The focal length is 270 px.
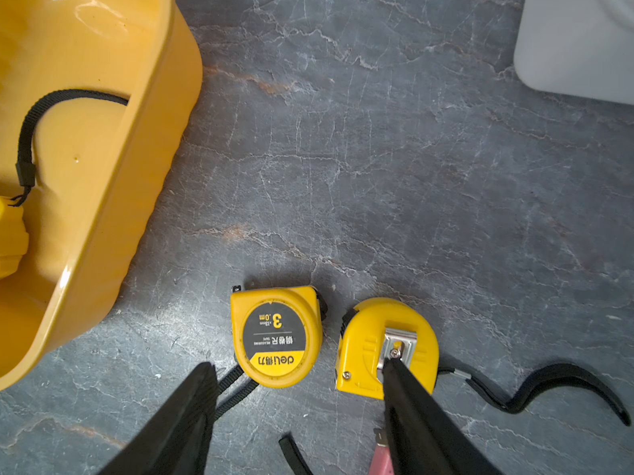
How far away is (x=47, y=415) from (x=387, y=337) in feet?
0.85

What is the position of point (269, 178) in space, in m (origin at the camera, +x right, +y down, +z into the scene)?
(-0.034, -0.039, 0.189)

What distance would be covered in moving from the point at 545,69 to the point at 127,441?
1.182 feet

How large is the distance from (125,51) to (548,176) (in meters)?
0.31

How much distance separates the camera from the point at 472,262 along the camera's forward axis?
0.616 feet

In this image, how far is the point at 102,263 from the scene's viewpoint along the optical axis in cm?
14.6

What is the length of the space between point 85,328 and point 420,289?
0.719 feet

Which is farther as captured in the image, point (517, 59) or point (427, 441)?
point (517, 59)

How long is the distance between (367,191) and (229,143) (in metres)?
0.10

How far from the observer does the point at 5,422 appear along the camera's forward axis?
0.636 feet

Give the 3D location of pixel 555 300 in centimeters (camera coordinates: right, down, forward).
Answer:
(15.3, 3.8, 18.7)

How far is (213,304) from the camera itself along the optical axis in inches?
7.51

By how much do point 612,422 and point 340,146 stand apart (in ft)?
0.78

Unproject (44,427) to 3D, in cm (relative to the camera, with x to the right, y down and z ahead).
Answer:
(-20.9, 13.6, 19.3)

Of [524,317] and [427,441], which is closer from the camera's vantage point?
[427,441]

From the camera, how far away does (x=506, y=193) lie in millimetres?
187

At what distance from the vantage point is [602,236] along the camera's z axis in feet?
0.61

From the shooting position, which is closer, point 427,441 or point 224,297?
point 427,441

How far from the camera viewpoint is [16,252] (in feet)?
0.57

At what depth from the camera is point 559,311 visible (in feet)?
0.61

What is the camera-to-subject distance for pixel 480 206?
0.19 meters
